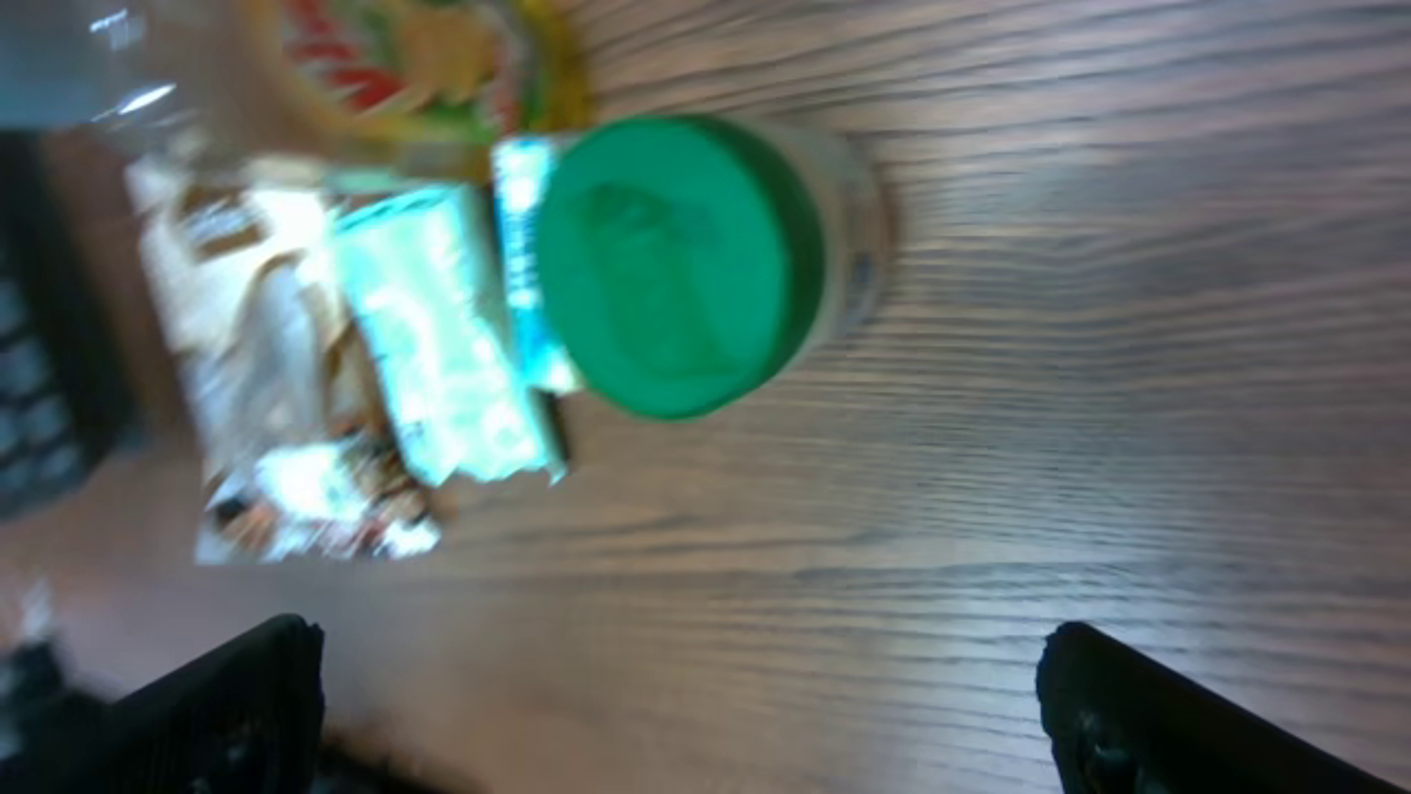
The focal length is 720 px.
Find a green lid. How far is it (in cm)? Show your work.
Pixel: (677, 254)
Edge pixels: (680, 117), (680, 417)
Size in the image = 417 - 117 = 300 px
True size ≈ 6.3 cm
Depth = focal length · true size / size in the image = 720 · 6.3 / 300 = 15.1 cm
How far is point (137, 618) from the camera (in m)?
0.606
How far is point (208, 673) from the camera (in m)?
0.075
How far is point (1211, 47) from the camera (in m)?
0.161
